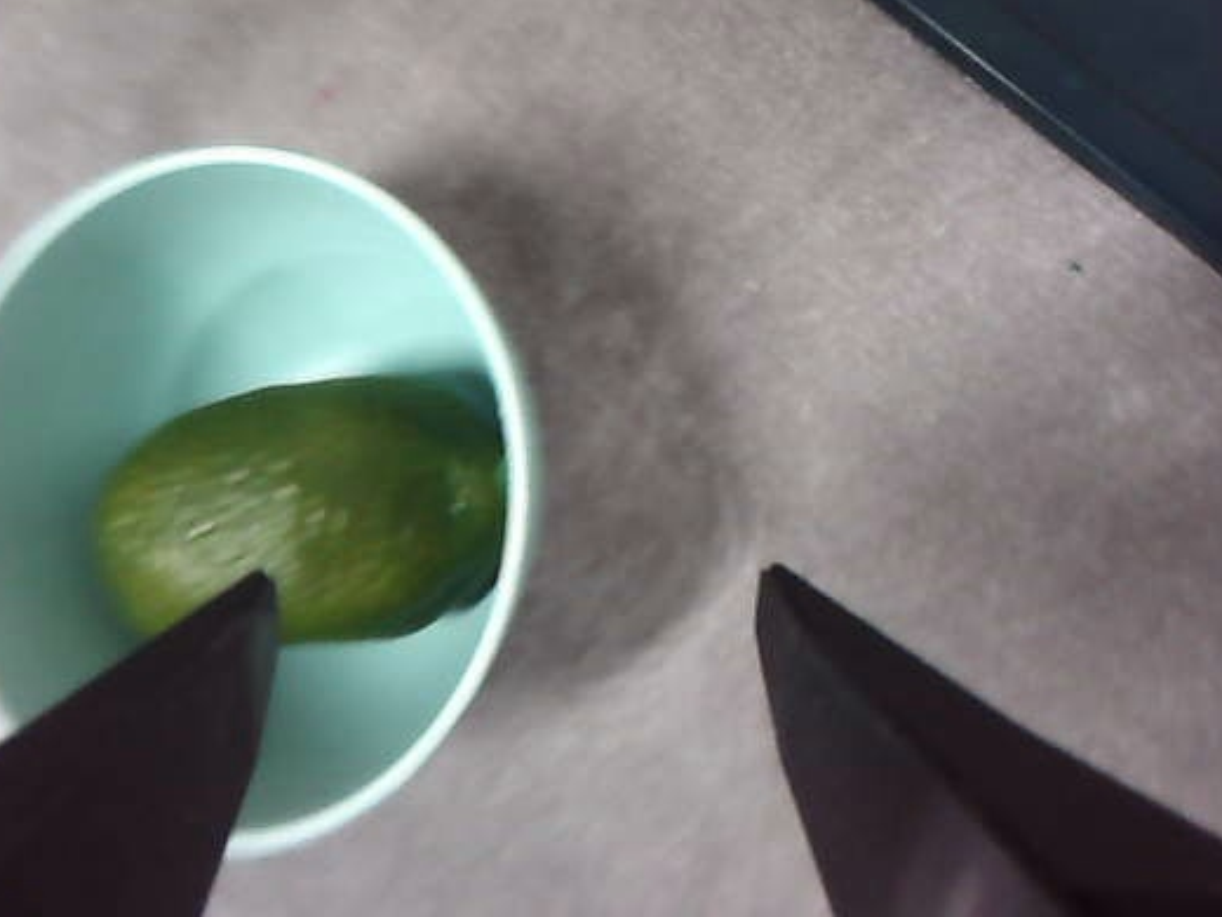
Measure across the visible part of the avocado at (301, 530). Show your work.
Real size: about 4.7 cm
Edge pixels: (292, 385), (308, 643)
Size in the image = sqrt((308 - 292)^2 + (643 - 385)^2) = 258 px
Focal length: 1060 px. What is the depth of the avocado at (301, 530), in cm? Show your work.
Depth = focal length * real size / size in the image = 1060 * 4.7 / 258 = 19.3 cm
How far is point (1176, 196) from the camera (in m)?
0.18
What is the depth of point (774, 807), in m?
0.20
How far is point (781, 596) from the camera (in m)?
0.11
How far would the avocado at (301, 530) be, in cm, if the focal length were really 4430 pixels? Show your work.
Depth = focal length * real size / size in the image = 4430 * 4.7 / 258 = 80.7 cm
